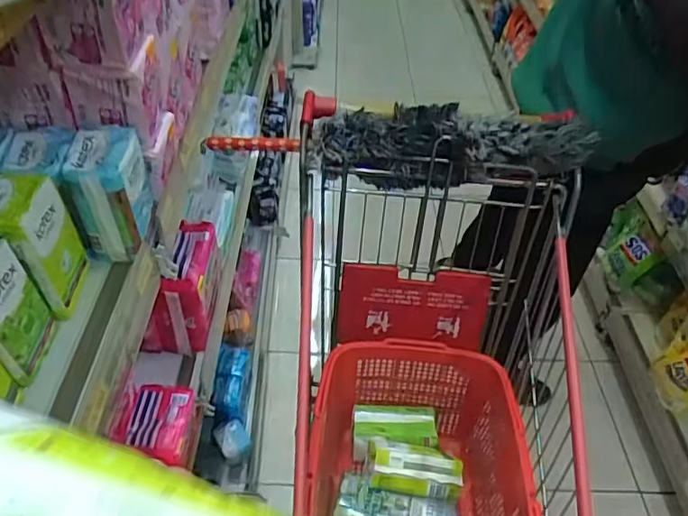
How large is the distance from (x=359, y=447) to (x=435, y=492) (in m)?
0.14

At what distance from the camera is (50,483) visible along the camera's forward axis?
0.11 m

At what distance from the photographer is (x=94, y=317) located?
2.396ft

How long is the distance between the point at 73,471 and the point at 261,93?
2.29 meters

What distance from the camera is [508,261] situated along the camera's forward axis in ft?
3.08

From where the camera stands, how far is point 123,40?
61.9 cm

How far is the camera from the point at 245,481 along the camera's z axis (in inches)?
52.02

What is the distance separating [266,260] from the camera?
6.612ft

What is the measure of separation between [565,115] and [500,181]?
0.14 meters

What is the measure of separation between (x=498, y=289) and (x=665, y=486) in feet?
3.12

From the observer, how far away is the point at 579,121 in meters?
0.81

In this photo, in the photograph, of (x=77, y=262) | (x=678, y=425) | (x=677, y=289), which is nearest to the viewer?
(x=77, y=262)

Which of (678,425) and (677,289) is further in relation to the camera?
(677,289)

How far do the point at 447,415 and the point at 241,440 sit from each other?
50.5 centimetres

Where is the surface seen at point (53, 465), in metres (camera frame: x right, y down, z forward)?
(-0.058, 0.041, 0.110)

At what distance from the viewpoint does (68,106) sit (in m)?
0.66

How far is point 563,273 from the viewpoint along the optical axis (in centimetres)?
82.7

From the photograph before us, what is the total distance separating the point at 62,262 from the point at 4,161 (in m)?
0.14

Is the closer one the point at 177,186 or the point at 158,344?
the point at 177,186

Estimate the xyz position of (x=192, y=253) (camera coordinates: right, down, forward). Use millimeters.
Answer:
(-280, -9, 1022)

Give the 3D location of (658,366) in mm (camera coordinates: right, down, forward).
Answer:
(859, 296, 1508)

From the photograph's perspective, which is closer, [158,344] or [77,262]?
[77,262]

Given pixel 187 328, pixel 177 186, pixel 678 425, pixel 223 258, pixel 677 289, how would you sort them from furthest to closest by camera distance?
pixel 677 289 → pixel 678 425 → pixel 223 258 → pixel 187 328 → pixel 177 186
